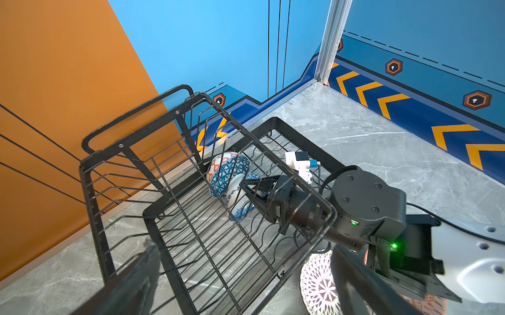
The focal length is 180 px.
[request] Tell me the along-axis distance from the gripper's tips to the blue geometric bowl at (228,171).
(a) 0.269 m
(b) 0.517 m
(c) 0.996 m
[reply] a
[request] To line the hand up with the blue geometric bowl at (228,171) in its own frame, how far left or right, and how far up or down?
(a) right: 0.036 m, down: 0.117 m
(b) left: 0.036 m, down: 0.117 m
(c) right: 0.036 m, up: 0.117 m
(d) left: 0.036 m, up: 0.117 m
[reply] b
